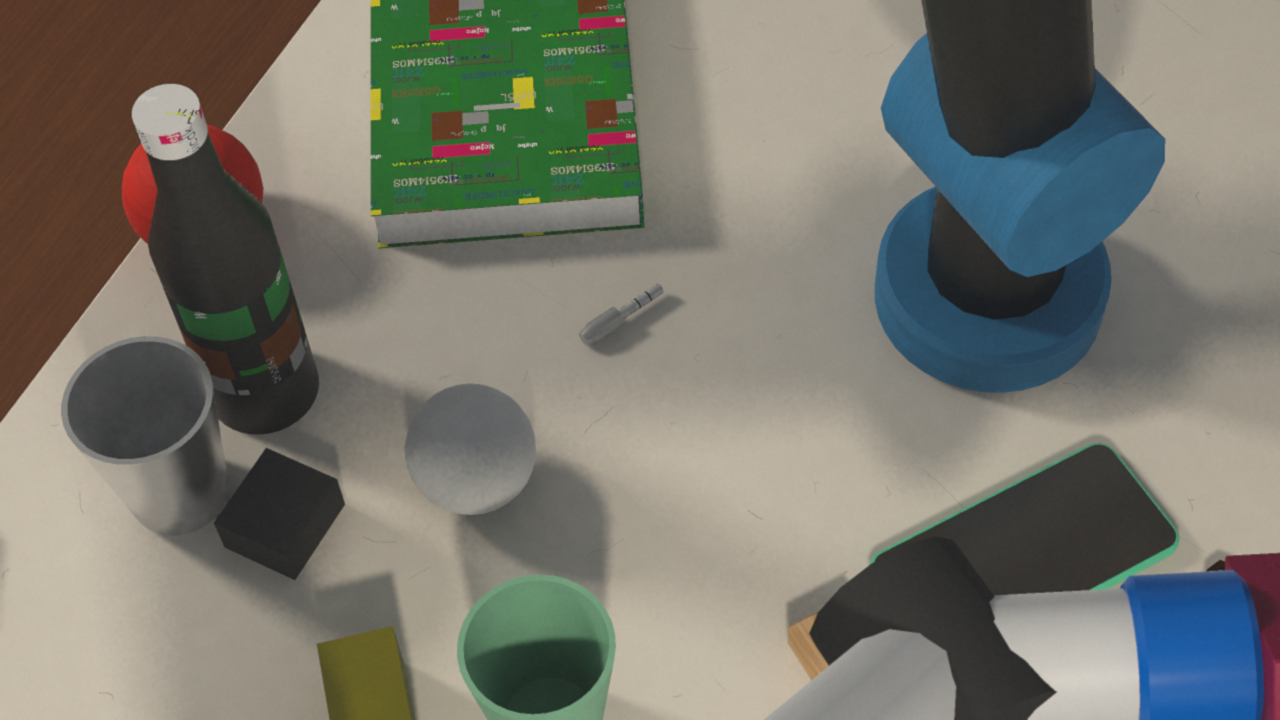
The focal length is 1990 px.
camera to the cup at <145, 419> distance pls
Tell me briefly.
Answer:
About 102.8 centimetres.
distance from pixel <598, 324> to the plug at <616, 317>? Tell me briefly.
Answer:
Somewhere around 1.1 centimetres.
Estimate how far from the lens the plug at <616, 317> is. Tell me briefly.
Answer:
The depth is 108.3 centimetres.
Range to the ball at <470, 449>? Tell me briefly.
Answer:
Close to 98.2 centimetres.
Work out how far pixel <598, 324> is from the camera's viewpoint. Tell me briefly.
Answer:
I'd estimate 108.0 centimetres.
